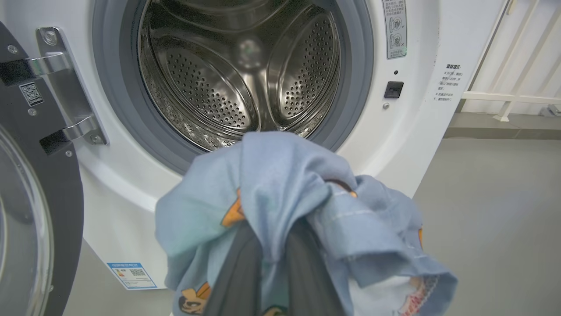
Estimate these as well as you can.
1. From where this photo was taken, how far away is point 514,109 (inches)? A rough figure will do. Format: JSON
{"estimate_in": 50}
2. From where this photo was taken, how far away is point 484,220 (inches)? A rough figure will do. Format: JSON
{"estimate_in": 27}
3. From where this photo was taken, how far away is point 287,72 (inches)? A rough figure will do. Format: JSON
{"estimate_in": 22}
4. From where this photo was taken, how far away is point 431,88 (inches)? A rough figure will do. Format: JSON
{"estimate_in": 10}
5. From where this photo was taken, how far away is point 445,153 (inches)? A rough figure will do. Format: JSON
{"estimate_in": 41}
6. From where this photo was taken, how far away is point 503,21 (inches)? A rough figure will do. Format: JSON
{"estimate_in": 40}
